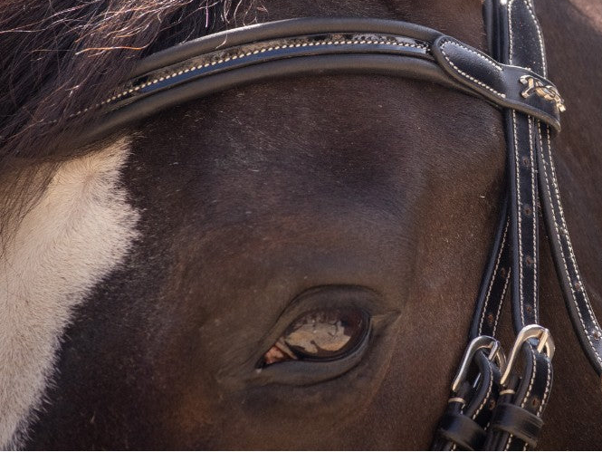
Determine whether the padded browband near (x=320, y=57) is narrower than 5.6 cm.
Yes.
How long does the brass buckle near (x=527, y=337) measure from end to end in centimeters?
3
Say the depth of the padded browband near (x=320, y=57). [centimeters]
48
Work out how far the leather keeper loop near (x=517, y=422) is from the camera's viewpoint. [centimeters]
47
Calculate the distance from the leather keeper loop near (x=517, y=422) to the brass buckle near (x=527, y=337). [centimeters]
4
